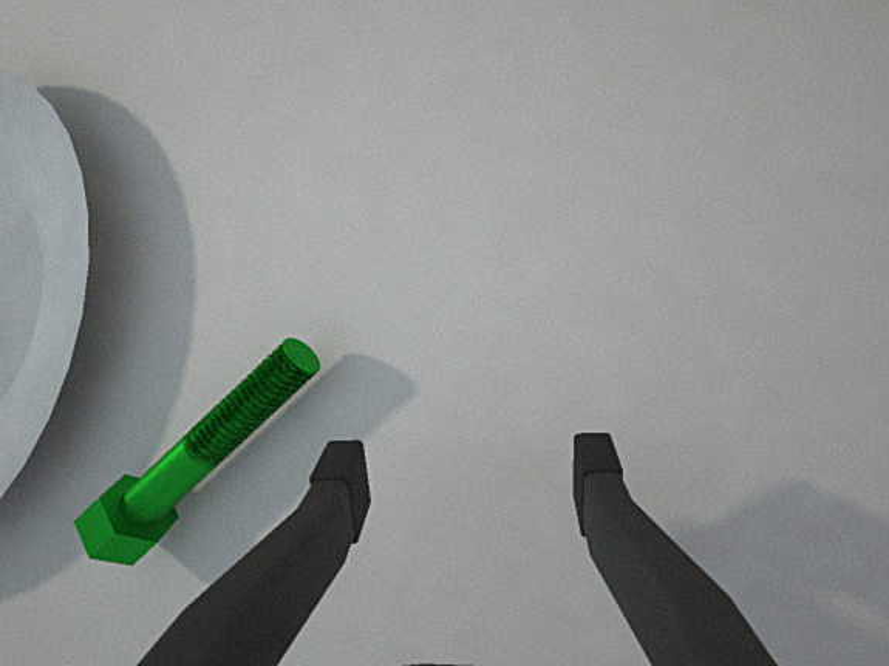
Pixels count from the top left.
Operator: How far should you strafe to line up with the bolt, in inches? Roughly is fine.
Robot: 4 left
Operator: What left-right shift would put the TCP in line with the spot at pixel <747, 413>, in inches? Roughly is fine.
Robot: 3 right
Operator: What depth would a depth sensor at the camera report for the bolt, in inches? Roughly is fine. Number only.
Robot: 7
Operator: left or right for the spot at pixel <526, 410>
Robot: right
Operator: Checking: how far is the spot at pixel <747, 413> from my camera right now, in inches? Roughly is fine. Number only.
Robot: 6
